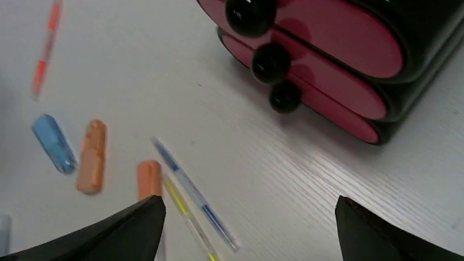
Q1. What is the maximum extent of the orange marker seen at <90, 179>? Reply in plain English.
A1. 8.6 cm, roughly.

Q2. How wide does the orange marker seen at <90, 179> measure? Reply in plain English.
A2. Probably around 2.7 cm.

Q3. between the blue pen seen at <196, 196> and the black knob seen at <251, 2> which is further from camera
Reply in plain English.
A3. I think the blue pen.

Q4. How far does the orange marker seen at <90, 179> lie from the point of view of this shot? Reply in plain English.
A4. 35.1 cm.

